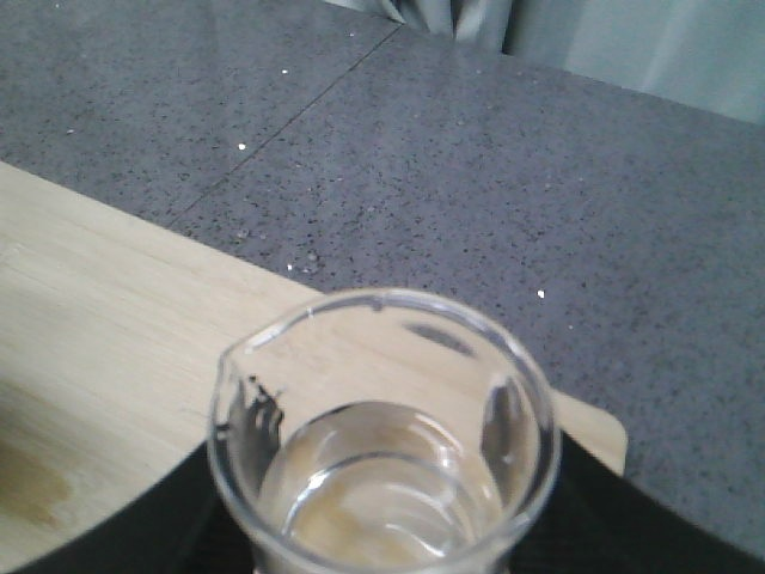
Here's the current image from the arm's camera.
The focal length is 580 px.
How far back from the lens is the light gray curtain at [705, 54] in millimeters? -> 425
